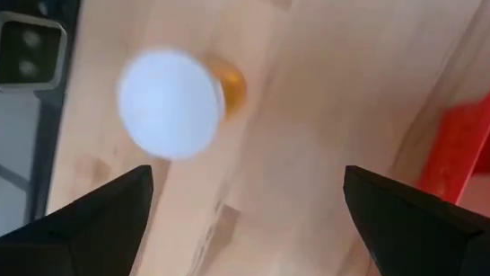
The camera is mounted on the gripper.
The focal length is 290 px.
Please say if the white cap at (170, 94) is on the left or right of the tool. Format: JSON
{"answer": "left"}
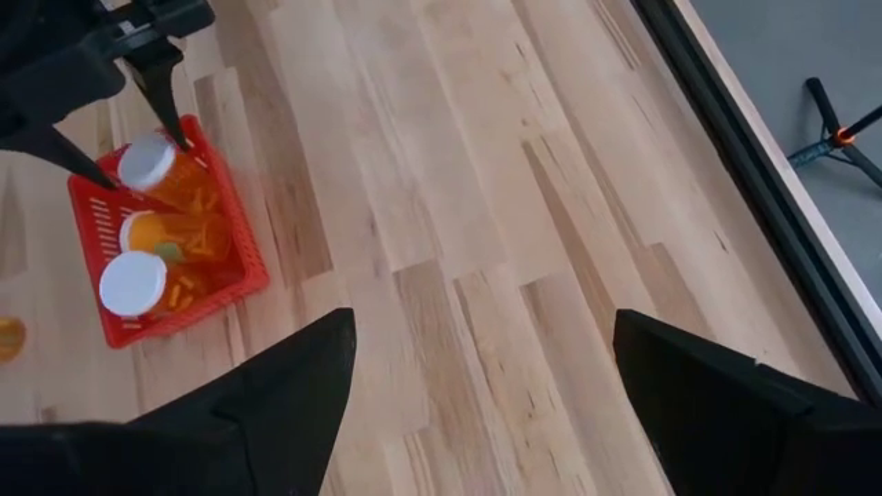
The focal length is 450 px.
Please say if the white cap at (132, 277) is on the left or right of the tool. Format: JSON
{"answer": "left"}
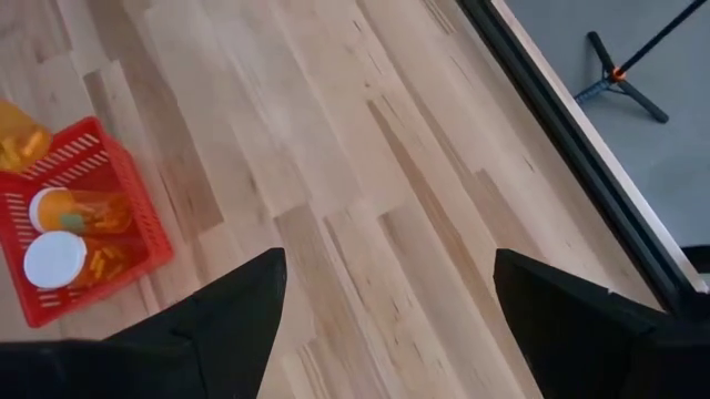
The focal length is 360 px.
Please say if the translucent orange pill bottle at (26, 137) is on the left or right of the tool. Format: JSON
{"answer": "left"}
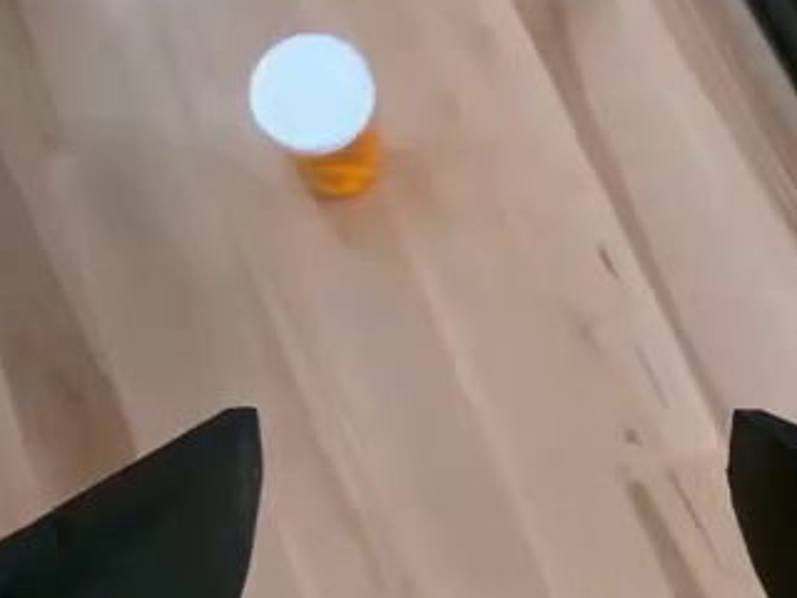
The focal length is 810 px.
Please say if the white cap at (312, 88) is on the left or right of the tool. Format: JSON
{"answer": "left"}
